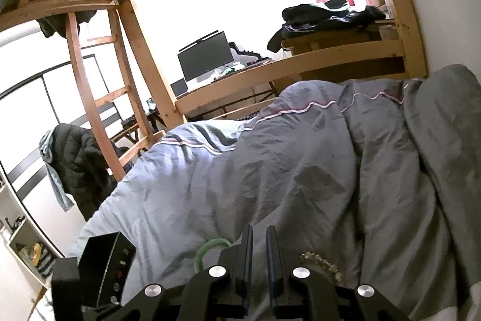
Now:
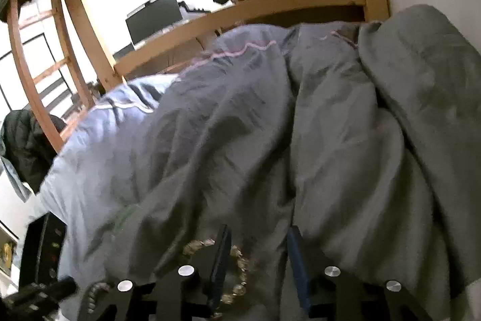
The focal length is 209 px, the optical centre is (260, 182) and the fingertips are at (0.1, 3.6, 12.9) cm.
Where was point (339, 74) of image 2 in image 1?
[393, 144]
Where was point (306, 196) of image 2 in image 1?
[373, 238]
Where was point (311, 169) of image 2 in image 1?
[376, 220]
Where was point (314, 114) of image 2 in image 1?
[376, 178]
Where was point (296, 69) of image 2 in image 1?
[357, 133]
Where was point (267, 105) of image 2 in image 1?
[338, 165]
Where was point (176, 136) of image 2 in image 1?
[263, 185]
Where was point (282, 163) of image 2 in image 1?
[352, 214]
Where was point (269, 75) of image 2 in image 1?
[335, 137]
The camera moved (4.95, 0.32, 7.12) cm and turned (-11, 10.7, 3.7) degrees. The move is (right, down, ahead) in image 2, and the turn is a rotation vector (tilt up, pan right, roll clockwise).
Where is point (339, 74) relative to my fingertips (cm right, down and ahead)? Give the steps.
In image 1: (393, 144)
Lens distortion: too large to triangulate
Depth ≈ 19.8 cm
Right of the camera ≈ 8.8 cm
Down from the camera ≈ -12.0 cm
From the fingertips = (right, down, depth) − fingertips = (8.8, -12.0, 19.8) − (0.1, 3.6, 12.9) = (8.7, -15.6, 6.9) cm
Would the fingertips close on that exact spot? no
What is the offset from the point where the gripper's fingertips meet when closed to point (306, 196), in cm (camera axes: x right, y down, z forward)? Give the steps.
In image 1: (373, 238)
Lens distortion: too large to triangulate
Depth ≈ 13.9 cm
Right of the camera = (x − centre x) × depth / focal length = (306 − 260) × 13.9 / 209 = 3.1 cm
Down from the camera = (y − centre y) × depth / focal length = (196 − 182) × 13.9 / 209 = 0.9 cm
From the fingertips = (right, down, depth) − fingertips = (3.1, 0.9, 13.9) − (0.1, 3.6, 12.9) = (3.0, -2.7, 1.0) cm
Would the fingertips close on that exact spot? no
